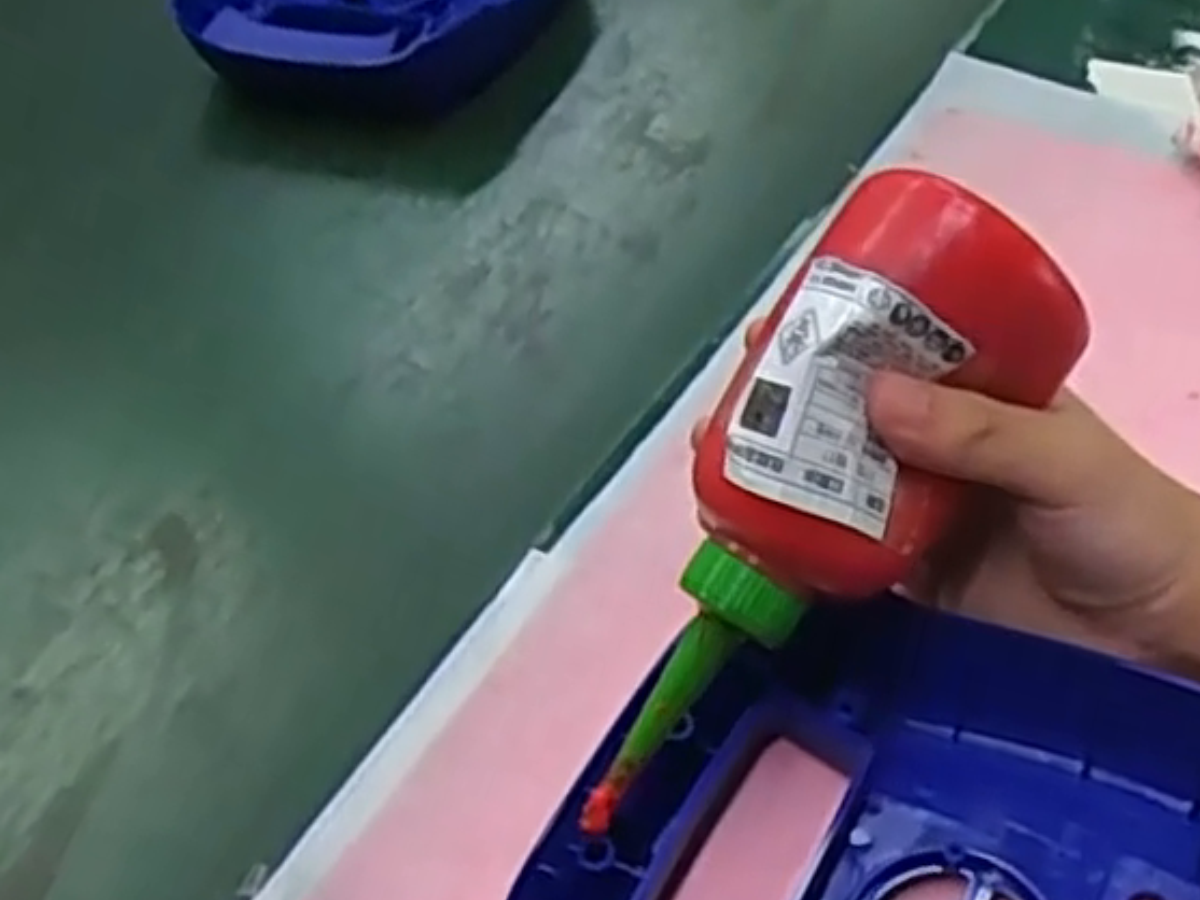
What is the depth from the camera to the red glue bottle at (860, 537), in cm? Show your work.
Opposite edges: (1037, 242), (578, 823)
True span across the line of sight ≈ 17.4 cm
Span in pixels = √((1037 - 578)² + (823 - 242)²) = 740 px
Focal length ≈ 1330 px
Distance = focal length · true span / span in pixels = 1330 · 17.4 / 740 = 31.3 cm
